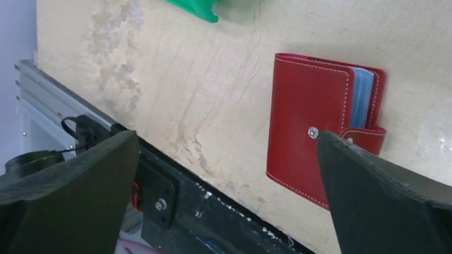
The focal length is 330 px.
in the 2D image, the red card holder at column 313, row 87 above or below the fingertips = above
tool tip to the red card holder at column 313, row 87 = 10.1 centimetres
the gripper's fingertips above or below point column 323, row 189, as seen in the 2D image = above
